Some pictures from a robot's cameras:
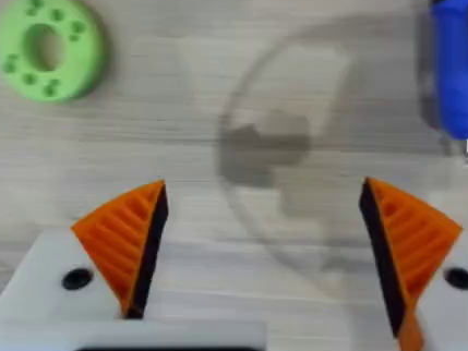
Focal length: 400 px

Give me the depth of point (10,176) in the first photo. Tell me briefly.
About 0.392 m from the camera.
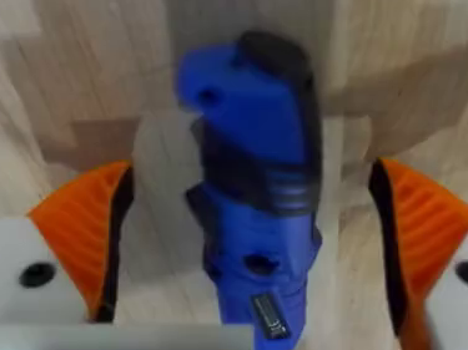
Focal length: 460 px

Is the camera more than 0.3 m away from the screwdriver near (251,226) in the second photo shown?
nope
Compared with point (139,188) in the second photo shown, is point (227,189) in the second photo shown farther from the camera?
nope
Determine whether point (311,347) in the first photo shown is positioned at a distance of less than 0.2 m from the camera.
nope
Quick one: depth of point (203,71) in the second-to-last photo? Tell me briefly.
Roughly 0.341 m from the viewpoint.
